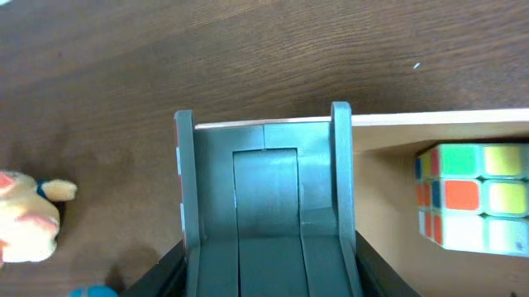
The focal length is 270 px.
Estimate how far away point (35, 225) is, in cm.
26.0
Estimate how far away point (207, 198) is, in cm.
8.0
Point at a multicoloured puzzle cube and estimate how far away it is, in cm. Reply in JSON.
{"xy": [471, 174], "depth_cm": 14.2}
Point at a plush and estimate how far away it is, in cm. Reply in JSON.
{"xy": [30, 218], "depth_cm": 25.6}
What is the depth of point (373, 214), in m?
0.205
